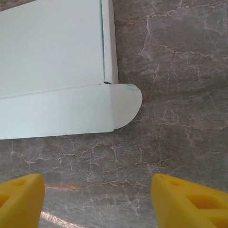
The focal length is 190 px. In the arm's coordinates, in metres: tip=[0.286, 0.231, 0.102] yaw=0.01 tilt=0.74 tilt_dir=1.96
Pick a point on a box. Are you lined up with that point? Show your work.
Box: pixel (38, 57)
Spot straight below the gripper: (127, 169)
Gap right in the image ≈ -0.074 m
Gap up in the image ≈ 0.104 m
Image right, in the arm's axes = (cos(yaw), sin(yaw)) = (cos(0.01), sin(0.01)) = (1.000, 0.010)
Image up, in the arm's axes = (-sin(yaw), cos(yaw)) = (-0.010, 1.000)
Move = gap right × image right + gap up × image up = -0.074 × (1.000, 0.010) + 0.104 × (-0.010, 1.000) = (-0.075, 0.103) m
Goal = tip + move = (0.286, 0.231) + (-0.075, 0.103) = (0.211, 0.334) m
Distance to move = √((-0.075)² + 0.103²) = 0.127 m
Lined up (within 0.02 m)? 0.127 ≥ 0.02, so no
